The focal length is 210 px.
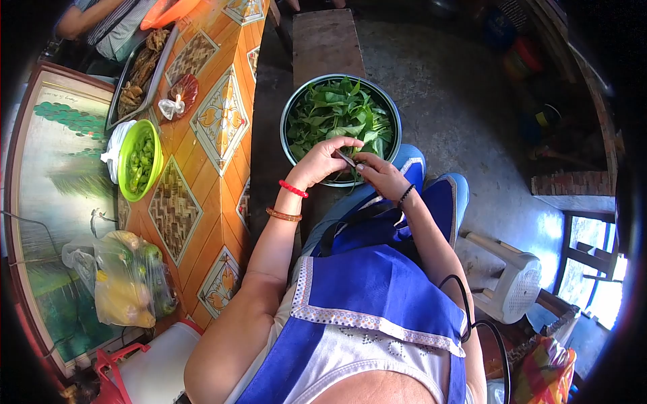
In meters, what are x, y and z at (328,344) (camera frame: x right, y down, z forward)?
(0.011, 0.128, 0.162)

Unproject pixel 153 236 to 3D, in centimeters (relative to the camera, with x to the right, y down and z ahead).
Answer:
(-38.4, 7.0, 36.9)

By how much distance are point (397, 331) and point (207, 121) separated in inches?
17.31

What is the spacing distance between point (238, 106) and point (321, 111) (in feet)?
0.641

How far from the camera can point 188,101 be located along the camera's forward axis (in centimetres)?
32.4

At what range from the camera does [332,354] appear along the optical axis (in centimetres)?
15.1

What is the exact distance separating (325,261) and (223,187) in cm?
22.7

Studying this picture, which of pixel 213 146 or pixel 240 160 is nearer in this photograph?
pixel 213 146

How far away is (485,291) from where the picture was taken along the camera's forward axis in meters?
0.901

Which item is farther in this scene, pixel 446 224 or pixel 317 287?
pixel 446 224

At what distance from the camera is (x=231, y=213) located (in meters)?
0.369

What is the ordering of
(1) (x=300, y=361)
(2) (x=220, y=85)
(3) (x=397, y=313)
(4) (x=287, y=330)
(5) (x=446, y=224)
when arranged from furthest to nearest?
(5) (x=446, y=224) → (2) (x=220, y=85) → (3) (x=397, y=313) → (4) (x=287, y=330) → (1) (x=300, y=361)

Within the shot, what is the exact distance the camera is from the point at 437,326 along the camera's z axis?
0.562ft

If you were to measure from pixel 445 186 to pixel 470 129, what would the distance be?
78.4cm

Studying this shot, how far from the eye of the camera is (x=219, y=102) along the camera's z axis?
1.068ft

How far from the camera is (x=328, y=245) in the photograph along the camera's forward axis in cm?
38.8

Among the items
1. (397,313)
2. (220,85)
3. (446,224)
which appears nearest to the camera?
(397,313)

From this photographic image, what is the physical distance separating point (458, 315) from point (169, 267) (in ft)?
1.789

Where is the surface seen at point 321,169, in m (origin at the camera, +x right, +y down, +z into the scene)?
(0.008, -0.069, 0.375)

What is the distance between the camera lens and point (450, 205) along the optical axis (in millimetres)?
438

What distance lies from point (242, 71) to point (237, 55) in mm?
40

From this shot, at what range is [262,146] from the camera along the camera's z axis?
1084 mm

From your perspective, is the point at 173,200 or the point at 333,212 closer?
the point at 173,200
